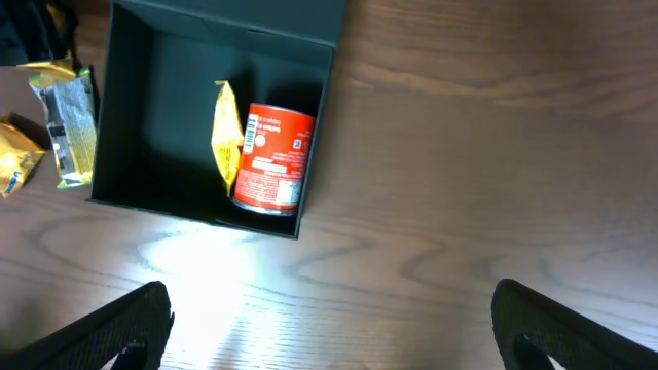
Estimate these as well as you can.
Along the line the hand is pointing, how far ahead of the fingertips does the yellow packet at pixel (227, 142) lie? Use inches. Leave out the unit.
10.0
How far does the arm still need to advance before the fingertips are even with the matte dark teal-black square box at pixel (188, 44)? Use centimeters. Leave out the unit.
31.9
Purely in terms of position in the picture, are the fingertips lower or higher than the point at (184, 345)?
higher
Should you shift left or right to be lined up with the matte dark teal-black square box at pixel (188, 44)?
left
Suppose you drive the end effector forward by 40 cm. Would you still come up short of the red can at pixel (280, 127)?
no
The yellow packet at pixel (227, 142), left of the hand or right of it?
left
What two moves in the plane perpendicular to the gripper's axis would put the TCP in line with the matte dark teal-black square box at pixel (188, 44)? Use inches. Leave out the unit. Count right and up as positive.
-6.0, 2.3
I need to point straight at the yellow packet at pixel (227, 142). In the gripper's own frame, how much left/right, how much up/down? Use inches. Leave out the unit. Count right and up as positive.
-4.0, -1.2
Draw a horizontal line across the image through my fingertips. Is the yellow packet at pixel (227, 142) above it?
yes
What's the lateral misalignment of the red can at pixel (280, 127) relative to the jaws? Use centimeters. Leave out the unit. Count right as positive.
-4.4
